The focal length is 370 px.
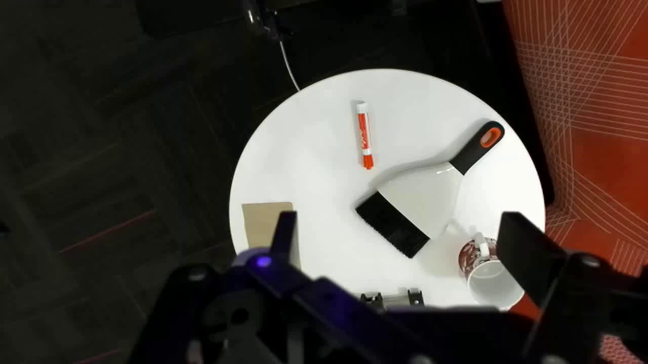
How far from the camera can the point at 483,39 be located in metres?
1.251

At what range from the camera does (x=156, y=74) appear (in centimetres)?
140.6

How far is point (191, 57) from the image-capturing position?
53.96 inches

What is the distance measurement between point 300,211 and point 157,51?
1.026 m

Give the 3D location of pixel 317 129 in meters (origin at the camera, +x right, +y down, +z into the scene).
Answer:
(-0.018, -0.099, 0.680)

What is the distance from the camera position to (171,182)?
4.987 ft

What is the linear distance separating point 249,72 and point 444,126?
90.6 centimetres

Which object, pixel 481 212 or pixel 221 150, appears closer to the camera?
pixel 481 212

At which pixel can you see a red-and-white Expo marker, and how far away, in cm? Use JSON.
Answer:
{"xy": [364, 135], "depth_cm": 66.4}

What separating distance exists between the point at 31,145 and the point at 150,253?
0.665 meters

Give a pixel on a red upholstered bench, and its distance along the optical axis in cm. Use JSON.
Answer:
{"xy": [597, 127], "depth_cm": 89.3}

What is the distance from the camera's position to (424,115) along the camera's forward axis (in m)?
0.650

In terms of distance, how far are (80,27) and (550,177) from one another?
1696 millimetres

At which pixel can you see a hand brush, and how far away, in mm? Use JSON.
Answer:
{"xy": [424, 194], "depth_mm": 668}

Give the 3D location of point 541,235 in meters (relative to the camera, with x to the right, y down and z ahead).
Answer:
(0.076, 0.019, 0.133)

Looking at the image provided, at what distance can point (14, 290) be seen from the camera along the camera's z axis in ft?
5.890

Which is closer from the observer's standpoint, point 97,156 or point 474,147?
point 474,147

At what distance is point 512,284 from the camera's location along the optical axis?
0.668 metres

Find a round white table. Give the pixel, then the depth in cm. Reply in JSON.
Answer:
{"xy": [314, 166], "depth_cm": 70.3}

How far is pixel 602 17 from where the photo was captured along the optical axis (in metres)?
0.794

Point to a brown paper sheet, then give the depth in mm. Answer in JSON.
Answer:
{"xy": [264, 222], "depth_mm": 747}

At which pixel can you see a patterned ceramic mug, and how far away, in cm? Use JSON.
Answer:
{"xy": [488, 277], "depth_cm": 71.4}
